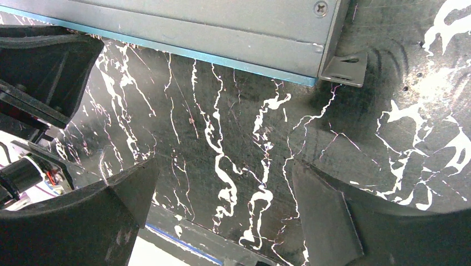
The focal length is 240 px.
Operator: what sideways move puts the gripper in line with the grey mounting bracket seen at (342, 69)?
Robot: For the grey mounting bracket seen at (342, 69): 0.06 m to the right.
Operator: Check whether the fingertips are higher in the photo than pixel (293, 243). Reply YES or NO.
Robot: YES.
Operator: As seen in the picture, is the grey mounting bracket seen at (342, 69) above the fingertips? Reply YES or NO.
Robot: YES.
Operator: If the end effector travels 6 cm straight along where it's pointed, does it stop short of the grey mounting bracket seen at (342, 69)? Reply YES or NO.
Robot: NO
